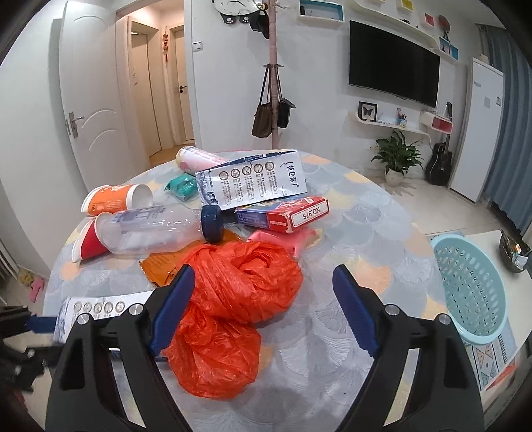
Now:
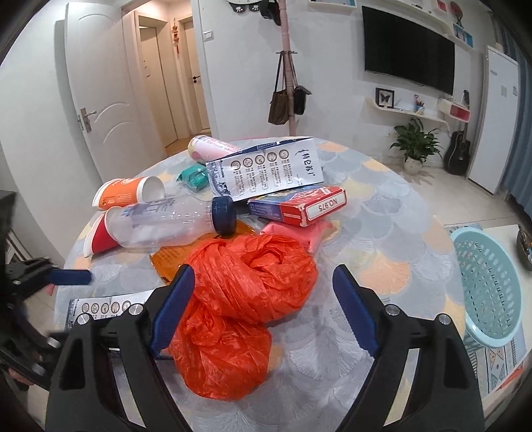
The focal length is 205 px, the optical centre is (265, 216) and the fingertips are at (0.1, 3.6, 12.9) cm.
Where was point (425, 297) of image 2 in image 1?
[407, 298]
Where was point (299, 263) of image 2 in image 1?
[286, 267]
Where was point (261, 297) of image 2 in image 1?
[251, 297]
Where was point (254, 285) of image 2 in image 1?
[245, 287]
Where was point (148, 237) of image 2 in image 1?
[138, 243]
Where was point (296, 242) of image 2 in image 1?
[282, 248]
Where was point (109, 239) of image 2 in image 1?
[99, 244]
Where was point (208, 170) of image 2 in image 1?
[197, 180]
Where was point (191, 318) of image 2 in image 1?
[184, 319]
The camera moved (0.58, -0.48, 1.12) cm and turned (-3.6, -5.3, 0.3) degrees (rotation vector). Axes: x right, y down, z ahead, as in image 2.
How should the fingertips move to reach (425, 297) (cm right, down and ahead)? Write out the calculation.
Match in image 1: (407, 298)
Lens distortion: too large to triangulate
Estimated depth ≈ 13.4 cm
Right of the camera ≈ 14.7 cm
Down from the camera ≈ 7.4 cm
From the fingertips = (right, down, depth) − fingertips = (14.7, 7.4, 13.4) − (0.1, 3.6, 12.9) = (14.6, 3.8, 0.5) cm
Between the fingers? no
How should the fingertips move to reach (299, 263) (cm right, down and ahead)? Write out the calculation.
Match in image 1: (286, 267)
Lens distortion: small
Corrected for the turn = (286, 267) rotated by (3.6, 5.3, -0.3) degrees = (305, 254)
Parallax in y = 254 − 263 = -9 px, too small to triangulate
Estimated depth ≈ 15.6 cm
Right of the camera ≈ 2.7 cm
Down from the camera ≈ 3.7 cm
From the fingertips = (right, down, depth) − fingertips = (2.7, 3.7, 15.6) − (0.1, 3.6, 12.9) = (2.6, 0.1, 2.7) cm
Between the fingers? no
